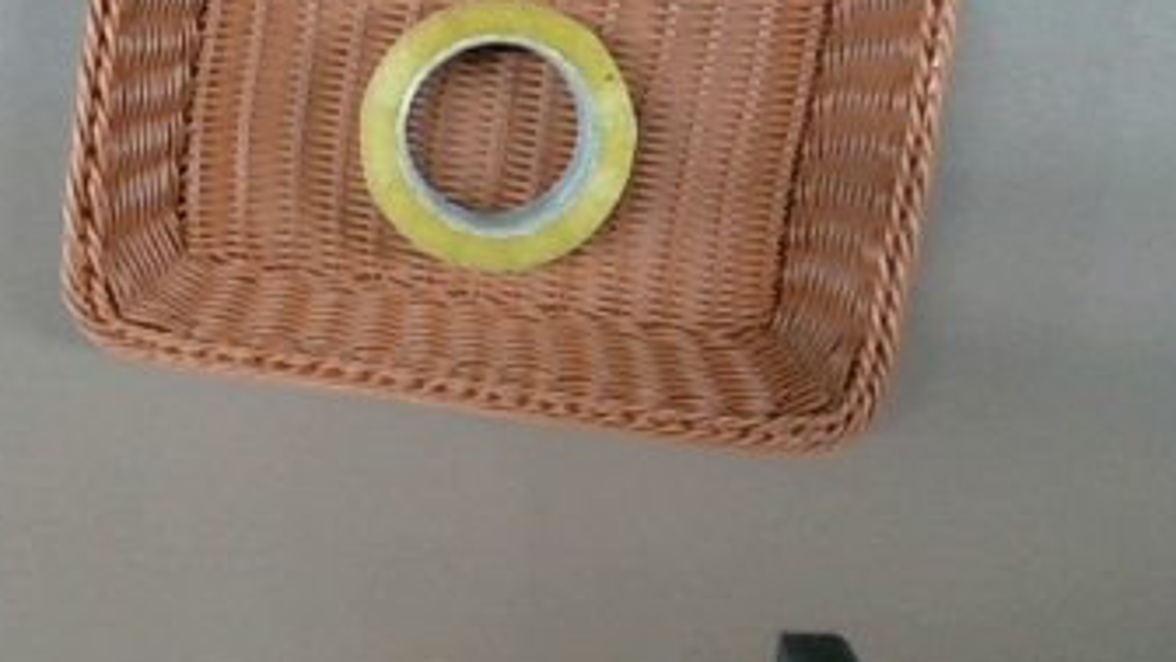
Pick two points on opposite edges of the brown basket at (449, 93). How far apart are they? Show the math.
True span ~ 34.2 cm
Edge pixels: (86, 38), (930, 166)
Span in the image = sqrt((930 - 86)**2 + (166 - 38)**2) = 854 px
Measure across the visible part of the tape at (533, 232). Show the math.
True span ~ 11.3 cm
Edge pixels: (362, 133), (635, 133)
Span in the image = 635 - 362 = 273 px
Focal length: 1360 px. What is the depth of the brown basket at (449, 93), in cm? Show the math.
Distance = focal length * true span / span in the image = 1360 * 34.2 / 854 = 54.5 cm
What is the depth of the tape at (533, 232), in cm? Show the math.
Distance = focal length * true span / span in the image = 1360 * 11.3 / 273 = 56.3 cm
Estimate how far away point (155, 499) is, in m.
0.617
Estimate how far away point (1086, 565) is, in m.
0.635
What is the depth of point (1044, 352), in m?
0.625
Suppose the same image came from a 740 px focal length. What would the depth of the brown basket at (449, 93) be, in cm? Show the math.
Distance = focal length * true span / span in the image = 740 * 34.2 / 854 = 29.6 cm
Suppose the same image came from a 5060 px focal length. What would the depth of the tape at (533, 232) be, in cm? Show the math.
Distance = focal length * true span / span in the image = 5060 * 11.3 / 273 = 209.4 cm
